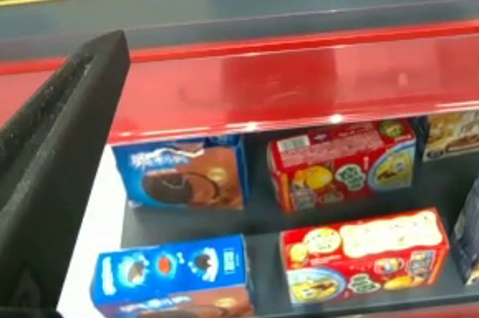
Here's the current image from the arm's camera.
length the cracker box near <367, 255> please 141 mm
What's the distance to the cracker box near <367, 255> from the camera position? 466 mm
